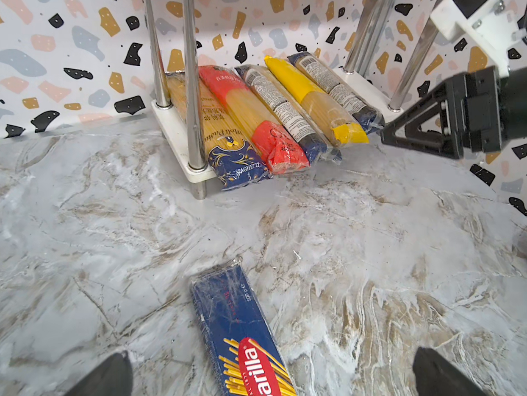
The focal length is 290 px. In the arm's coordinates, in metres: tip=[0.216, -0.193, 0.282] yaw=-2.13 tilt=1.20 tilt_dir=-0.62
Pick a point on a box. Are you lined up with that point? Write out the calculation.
Box: at (251, 361)
Going straight down, the gripper lands: below the picture
Error right in the picture ≈ 0.016 m
Error up in the picture ≈ 0.068 m
Picture right, in the arm's axes = (cos(yaw), sin(yaw)) = (cos(-2.13), sin(-2.13)) = (-0.531, -0.848)
Picture up, in the arm's axes = (-sin(yaw), cos(yaw)) = (0.848, -0.531)
Move = error right × picture right + error up × picture up = 0.016 × (-0.531, -0.848) + 0.068 × (0.848, -0.531) = (0.049, -0.050) m
Goal = tip + move = (0.216, -0.193) + (0.049, -0.050) = (0.265, -0.243) m
Length of the move = √(0.049² + (-0.050)²) = 0.070 m
Lined up (within 0.02 m)? 0.070 ≥ 0.02, so no
